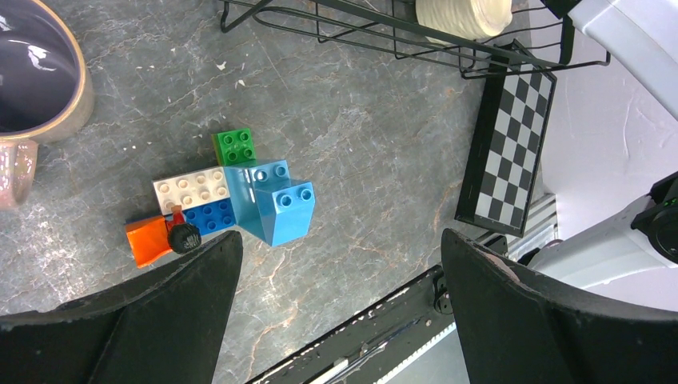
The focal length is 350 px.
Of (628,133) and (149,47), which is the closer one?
(149,47)

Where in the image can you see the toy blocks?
[239,204]

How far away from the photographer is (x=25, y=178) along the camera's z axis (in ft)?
0.773

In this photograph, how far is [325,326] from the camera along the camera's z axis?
1.510 ft

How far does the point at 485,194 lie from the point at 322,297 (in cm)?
31.4

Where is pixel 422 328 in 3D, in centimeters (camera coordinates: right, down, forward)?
(12.7, 22.1, 56.2)

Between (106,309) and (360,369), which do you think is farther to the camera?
(360,369)

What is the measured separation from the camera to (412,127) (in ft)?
1.678

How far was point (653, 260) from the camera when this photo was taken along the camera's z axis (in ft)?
1.107

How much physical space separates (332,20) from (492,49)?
184 mm

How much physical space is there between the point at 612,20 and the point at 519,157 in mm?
388

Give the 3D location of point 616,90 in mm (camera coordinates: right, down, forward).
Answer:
(486, -185, 612)

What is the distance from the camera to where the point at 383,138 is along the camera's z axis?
19.05 inches

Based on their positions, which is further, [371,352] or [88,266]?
[371,352]

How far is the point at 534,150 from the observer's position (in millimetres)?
635

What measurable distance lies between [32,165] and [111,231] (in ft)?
0.280

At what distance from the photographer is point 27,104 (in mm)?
274

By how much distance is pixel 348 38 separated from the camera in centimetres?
43.4
